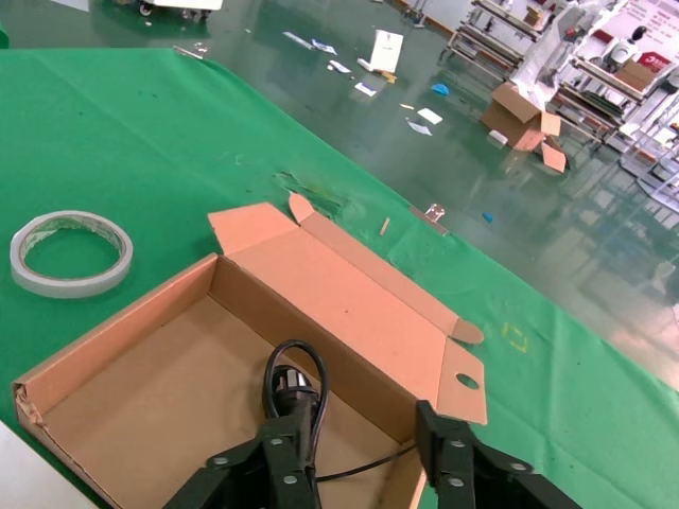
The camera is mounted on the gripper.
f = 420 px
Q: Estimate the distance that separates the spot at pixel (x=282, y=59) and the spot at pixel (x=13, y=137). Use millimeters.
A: Somewhere around 3029 millimeters.
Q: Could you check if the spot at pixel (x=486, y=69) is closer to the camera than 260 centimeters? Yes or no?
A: no
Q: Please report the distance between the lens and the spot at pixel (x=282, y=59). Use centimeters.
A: The depth is 314.0 centimeters.
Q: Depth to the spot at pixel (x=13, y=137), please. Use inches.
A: Roughly 17.3 inches.
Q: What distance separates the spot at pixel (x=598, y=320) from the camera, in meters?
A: Depth: 2.465 meters.
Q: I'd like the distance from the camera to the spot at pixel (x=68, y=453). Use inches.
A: It's about 10.5 inches away.
